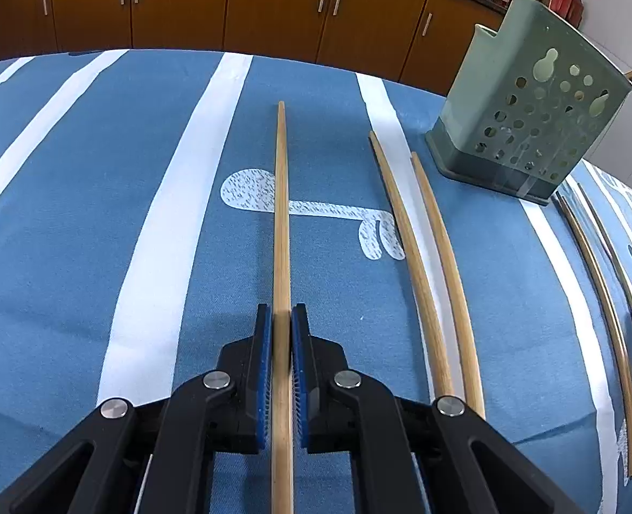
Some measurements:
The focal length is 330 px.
How far is the blue-and-white striped tablecloth at pixel 29,227 from me, looking through this camera? (Unit: millimetres)
Answer:
120 millimetres.
Of the two, pixel 242,476 and the green perforated utensil holder at pixel 533,108, which one is farther back?
Answer:
The green perforated utensil holder at pixel 533,108.
Could you estimate how far the single wooden chopstick at pixel 281,216 is from the camera? (Unit: millimetres)
Answer:
157 millimetres.
pixel 153,341 further than 250 millimetres from cam
True or false?
Answer:
False.
How much larger is the depth of pixel 216,96 than that of pixel 85,376? (Unit: millimetres)
Answer:
121 millimetres.
How far is pixel 470,22 located from the green perforated utensil holder at pixel 533,108? (Unit: millimetres)
Answer:
1312 millimetres.
Less than 89 millimetres from the camera: is that where pixel 503,407 is? True or false?
Answer:
False.
Calculate the distance from the single wooden chopstick at pixel 281,216 to the blue-and-white striped tablecloth at pixel 29,227. (Unit: millimetres)
Answer:
131 millimetres.
